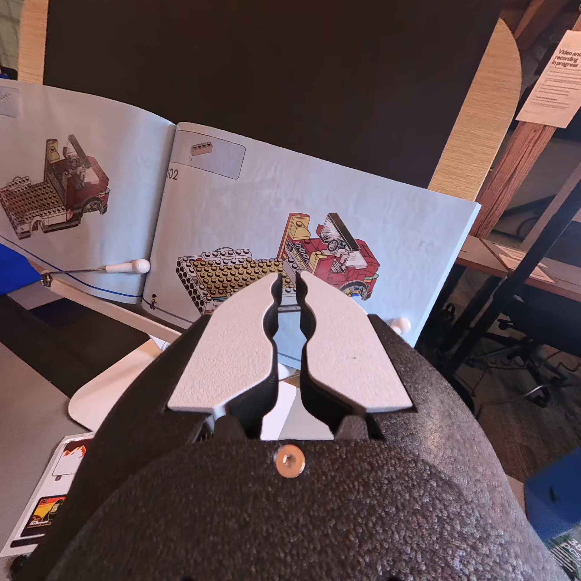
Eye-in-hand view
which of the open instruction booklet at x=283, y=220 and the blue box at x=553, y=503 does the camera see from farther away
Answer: The blue box.
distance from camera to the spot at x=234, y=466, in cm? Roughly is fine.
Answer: 5cm.
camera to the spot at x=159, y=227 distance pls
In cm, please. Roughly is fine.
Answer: 17cm.
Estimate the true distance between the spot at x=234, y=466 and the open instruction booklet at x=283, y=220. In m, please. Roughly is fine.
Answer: 0.13m.
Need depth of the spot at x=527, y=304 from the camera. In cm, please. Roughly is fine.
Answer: 142cm.
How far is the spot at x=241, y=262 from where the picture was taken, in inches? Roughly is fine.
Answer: 6in.
